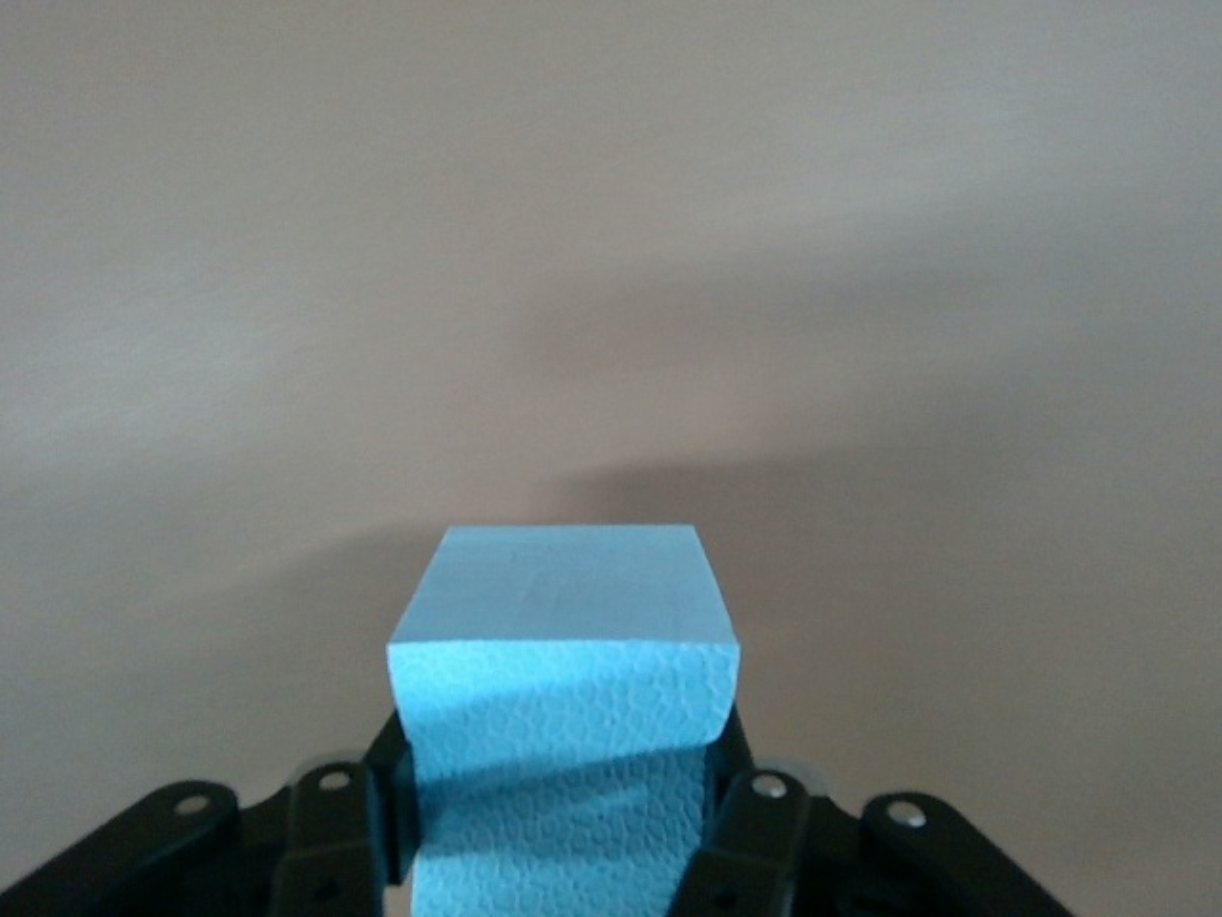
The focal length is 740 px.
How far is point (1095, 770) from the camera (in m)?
0.28
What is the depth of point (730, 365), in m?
0.24
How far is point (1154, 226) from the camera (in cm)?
24.3
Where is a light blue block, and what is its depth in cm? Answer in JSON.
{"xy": [562, 658], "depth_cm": 12.1}
